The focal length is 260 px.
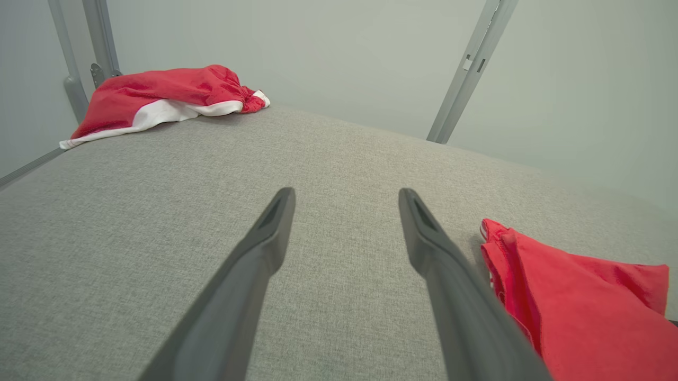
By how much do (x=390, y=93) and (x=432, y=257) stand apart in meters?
0.69

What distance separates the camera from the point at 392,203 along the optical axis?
0.914 feet

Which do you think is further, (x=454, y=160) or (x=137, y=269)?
(x=454, y=160)

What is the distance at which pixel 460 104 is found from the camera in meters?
0.71

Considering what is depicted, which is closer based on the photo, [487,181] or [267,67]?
[487,181]

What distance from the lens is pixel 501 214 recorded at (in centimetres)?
30.7

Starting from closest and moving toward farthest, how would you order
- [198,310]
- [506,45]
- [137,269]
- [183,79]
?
[198,310] < [137,269] < [183,79] < [506,45]

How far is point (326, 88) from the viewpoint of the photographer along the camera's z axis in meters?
0.71

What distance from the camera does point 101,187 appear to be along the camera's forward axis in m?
0.22

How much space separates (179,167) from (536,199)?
453 mm

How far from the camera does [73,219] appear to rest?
0.19 metres

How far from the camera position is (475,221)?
11.21 inches

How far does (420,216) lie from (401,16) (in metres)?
0.66

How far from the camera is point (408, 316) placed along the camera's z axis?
0.19 metres

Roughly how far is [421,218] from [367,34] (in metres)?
0.66

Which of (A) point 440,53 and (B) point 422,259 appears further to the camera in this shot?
(A) point 440,53

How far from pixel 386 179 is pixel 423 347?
0.18 meters

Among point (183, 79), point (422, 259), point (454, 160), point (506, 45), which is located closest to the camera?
point (422, 259)

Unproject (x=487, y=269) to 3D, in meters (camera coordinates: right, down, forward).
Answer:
(0.133, 0.078, 0.231)

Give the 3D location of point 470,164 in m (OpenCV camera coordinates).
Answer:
(0.207, -0.030, 0.409)

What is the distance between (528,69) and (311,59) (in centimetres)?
55.6

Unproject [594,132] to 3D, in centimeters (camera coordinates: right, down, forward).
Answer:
(73.5, -14.7, 71.6)

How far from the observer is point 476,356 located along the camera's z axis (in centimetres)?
5.6
